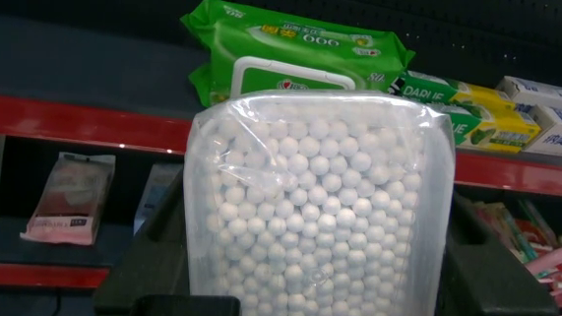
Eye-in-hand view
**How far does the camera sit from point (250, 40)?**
roughly 284 mm

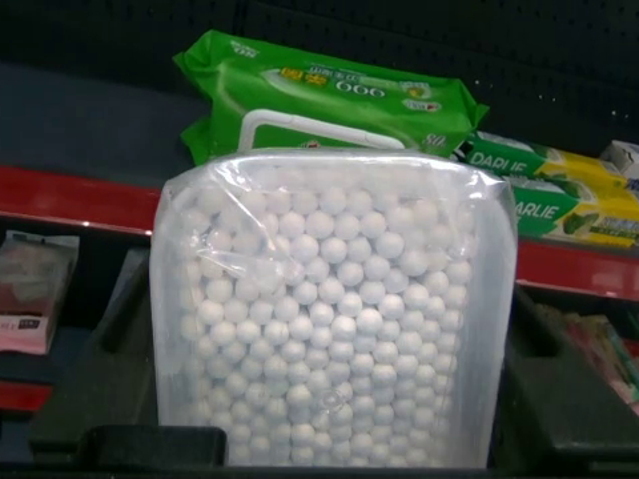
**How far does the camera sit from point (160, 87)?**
roughly 436 mm

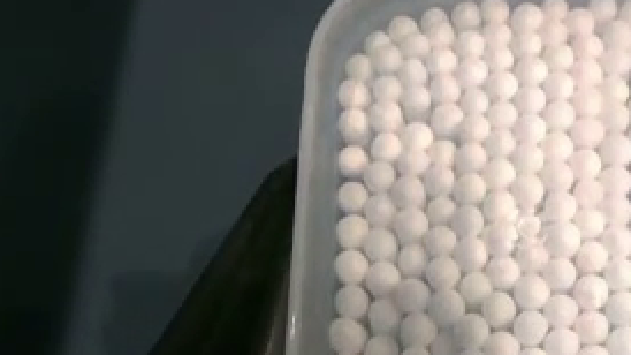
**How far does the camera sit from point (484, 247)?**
roughly 101 mm

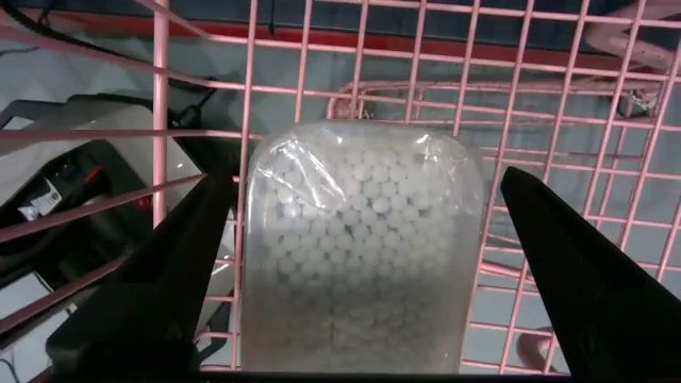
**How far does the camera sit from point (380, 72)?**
roughly 738 mm

